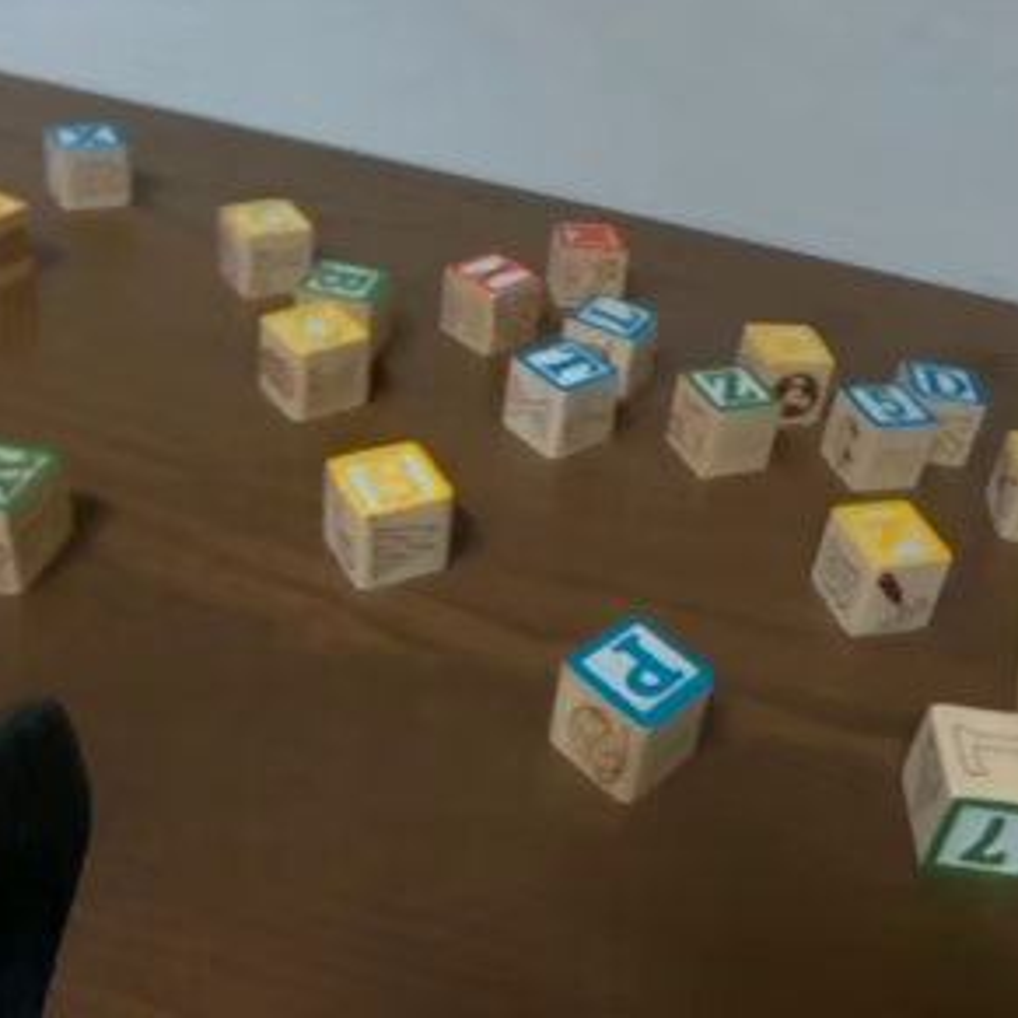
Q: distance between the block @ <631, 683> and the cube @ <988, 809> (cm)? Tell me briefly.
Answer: roughly 9.5 centimeters
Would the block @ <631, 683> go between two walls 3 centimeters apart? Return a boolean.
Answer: False
